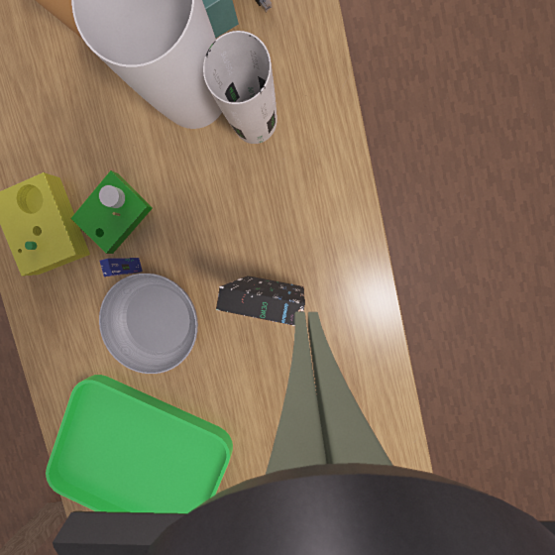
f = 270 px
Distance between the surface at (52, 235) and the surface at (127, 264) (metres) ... 0.131
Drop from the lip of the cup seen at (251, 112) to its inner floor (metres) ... 0.112
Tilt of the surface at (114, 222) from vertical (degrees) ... 90
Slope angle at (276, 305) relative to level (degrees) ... 0
